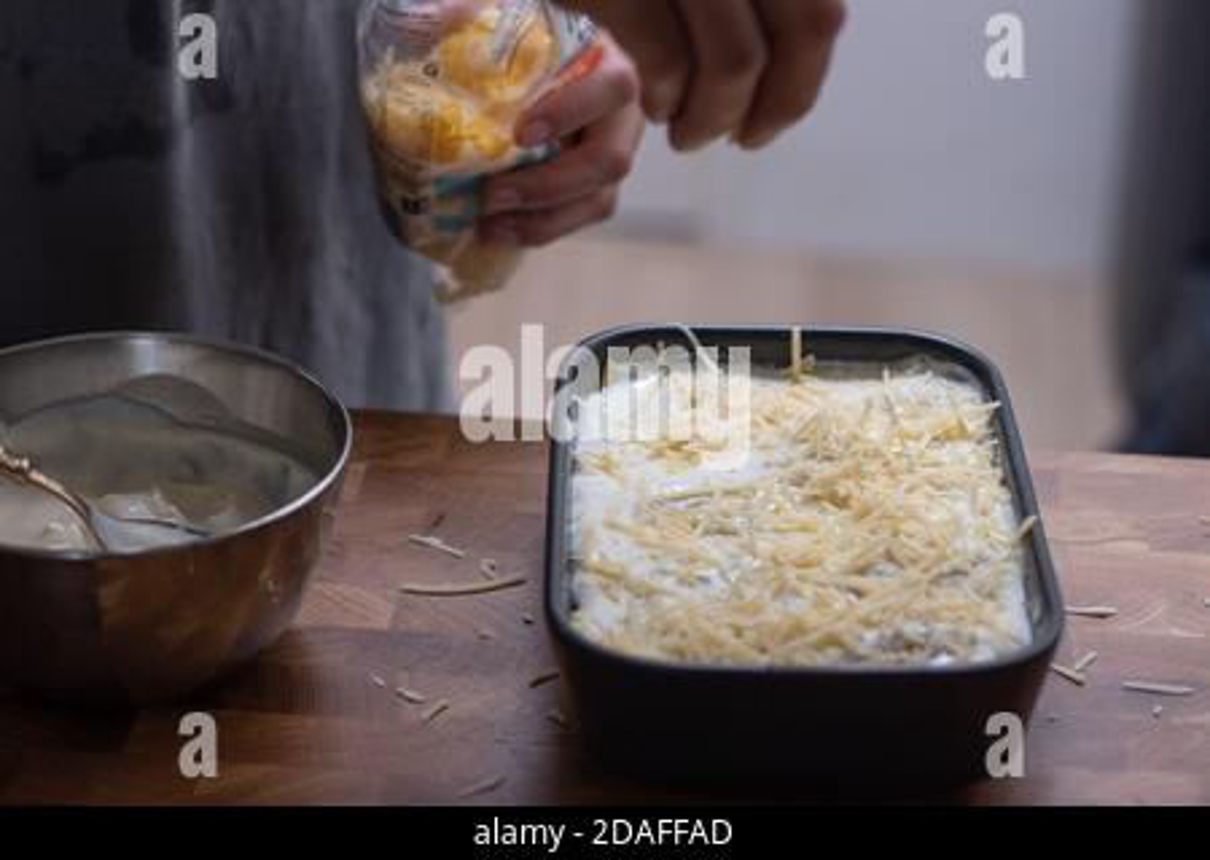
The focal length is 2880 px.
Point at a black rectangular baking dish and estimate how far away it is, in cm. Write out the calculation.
Pixel: (799, 702)
Edges: (563, 659), (1063, 616)
Size in the image = sqrt((1063 - 563)**2 + (659 - 616)**2) = 502 px
Real size ~ 20.0 cm
Depth = focal length * real size / size in the image = 2880 * 20.0 / 502 = 114.7 cm
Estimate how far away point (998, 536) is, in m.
1.232
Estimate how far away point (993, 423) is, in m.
1.314
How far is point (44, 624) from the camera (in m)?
1.173
